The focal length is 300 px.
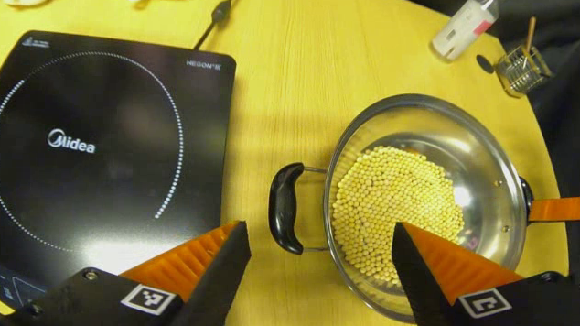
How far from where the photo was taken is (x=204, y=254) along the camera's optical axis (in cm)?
12.5

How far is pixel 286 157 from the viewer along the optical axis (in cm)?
30.8

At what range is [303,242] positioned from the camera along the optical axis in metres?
0.281

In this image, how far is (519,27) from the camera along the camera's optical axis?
51.0 centimetres

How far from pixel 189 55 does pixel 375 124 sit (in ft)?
0.667

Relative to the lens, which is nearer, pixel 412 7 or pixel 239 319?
pixel 239 319

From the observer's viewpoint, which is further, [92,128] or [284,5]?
[284,5]

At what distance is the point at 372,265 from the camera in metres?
0.277

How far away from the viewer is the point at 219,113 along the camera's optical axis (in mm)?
241

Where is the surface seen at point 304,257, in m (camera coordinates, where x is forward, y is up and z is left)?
(0.274, -0.106, -0.011)

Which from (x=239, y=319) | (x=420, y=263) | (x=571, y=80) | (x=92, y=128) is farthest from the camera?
(x=571, y=80)

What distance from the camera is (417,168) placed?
0.332 meters

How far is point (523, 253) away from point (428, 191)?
251 mm

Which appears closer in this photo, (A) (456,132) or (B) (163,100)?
(B) (163,100)

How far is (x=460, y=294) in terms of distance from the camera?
0.084m

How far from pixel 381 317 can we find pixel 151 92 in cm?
33.8

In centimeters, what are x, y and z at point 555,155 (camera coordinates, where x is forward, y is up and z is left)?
(83.8, -3.7, -107.4)

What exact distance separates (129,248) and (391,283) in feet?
0.787

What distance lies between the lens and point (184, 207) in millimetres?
206

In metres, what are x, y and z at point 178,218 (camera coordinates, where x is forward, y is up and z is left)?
(0.202, -0.049, 0.081)

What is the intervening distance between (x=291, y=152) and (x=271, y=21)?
0.225m

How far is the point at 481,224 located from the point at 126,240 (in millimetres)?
386

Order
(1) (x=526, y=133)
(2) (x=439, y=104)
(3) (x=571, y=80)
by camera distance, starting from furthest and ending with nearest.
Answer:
(3) (x=571, y=80) → (1) (x=526, y=133) → (2) (x=439, y=104)
